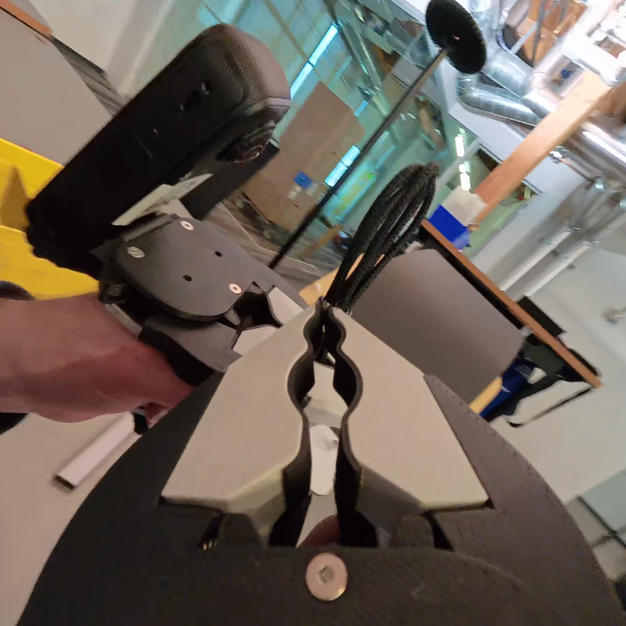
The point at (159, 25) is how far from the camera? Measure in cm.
Approximately 439 cm.
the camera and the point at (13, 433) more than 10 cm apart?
yes
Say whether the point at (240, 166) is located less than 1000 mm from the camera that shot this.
no
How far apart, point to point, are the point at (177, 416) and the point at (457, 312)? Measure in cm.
Roughly 64 cm.
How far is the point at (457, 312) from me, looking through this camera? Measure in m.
I'd estimate 0.64 m.
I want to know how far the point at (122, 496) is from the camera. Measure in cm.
Roughly 6 cm.
